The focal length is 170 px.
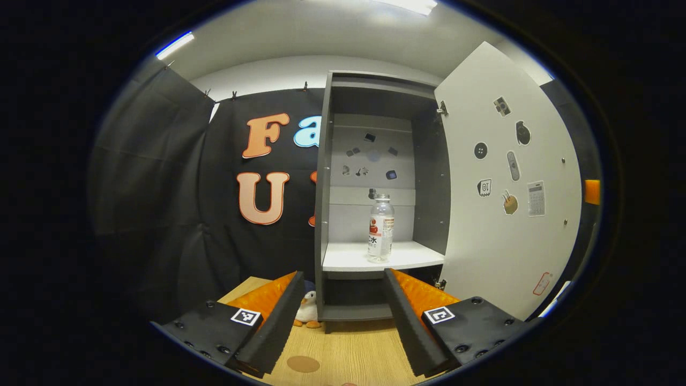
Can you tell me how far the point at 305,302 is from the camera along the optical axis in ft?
1.369

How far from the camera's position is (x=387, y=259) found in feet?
1.305

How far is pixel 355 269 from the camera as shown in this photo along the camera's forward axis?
0.377m

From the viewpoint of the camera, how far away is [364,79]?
41.0 cm

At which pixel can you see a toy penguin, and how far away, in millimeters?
(308,311), 419 millimeters

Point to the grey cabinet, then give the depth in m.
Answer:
(375,96), 0.466 m

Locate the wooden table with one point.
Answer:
(353,348)

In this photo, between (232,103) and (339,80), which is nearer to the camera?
(339,80)

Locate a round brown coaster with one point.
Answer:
[302,364]

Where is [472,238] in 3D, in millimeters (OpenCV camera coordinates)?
(289, 108, 286)

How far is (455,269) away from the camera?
0.323m

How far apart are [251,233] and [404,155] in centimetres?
84.7

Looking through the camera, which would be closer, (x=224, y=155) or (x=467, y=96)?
(x=467, y=96)

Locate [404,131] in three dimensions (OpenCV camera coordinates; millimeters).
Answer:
(274, -315, 665)

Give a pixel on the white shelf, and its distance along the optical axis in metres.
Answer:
[348,260], 0.423 metres

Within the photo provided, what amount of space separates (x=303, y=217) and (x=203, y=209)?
0.604 meters

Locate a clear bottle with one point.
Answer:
[380, 227]

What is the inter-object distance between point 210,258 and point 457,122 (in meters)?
1.284

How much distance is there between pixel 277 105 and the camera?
0.863m

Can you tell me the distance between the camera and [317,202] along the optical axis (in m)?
0.360

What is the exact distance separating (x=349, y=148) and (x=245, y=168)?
0.575m

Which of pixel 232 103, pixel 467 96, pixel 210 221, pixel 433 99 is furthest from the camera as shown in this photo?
pixel 232 103

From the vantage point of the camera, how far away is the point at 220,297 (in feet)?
2.143
